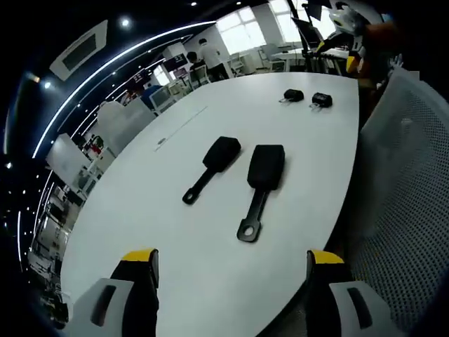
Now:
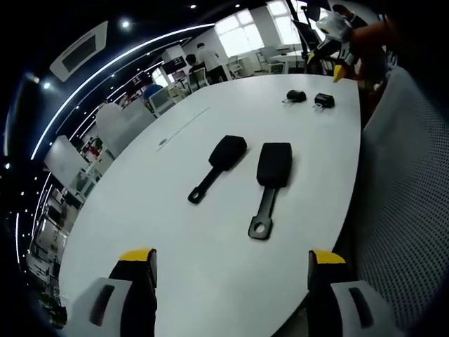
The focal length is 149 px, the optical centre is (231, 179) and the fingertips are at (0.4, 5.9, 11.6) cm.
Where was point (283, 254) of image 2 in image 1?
[271, 257]
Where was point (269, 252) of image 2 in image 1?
[257, 255]
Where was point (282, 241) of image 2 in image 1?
[270, 244]
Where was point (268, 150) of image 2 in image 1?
[260, 152]
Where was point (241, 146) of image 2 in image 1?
[235, 147]
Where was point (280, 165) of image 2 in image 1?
[271, 168]
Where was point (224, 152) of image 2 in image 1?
[218, 153]
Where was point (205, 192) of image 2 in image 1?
[199, 193]
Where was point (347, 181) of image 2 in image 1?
[341, 182]
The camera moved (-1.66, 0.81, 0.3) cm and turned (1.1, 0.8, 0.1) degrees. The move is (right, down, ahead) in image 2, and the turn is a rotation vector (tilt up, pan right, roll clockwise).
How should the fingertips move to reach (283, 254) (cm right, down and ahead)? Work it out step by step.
Match in image 1: (271, 257)
Lens distortion: too large to triangulate
Depth ≈ 15.4 cm
Right of the camera ≈ 6.2 cm
Down from the camera ≈ 9.0 cm
Offset = (right, down, depth) - fingertips = (6.2, 9.0, 15.4) - (0.4, 5.9, 11.6) = (5.8, 3.1, 3.8) cm
Between the fingers? no
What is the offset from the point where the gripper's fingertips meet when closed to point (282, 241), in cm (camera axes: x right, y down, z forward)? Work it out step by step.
Match in image 1: (270, 244)
Lens distortion: too large to triangulate
Depth ≈ 16.5 cm
Right of the camera ≈ 6.2 cm
Down from the camera ≈ 7.6 cm
Offset = (right, down, depth) - fingertips = (6.2, 7.6, 16.5) - (0.4, 5.9, 11.6) = (5.8, 1.7, 4.9) cm
Between the fingers? no
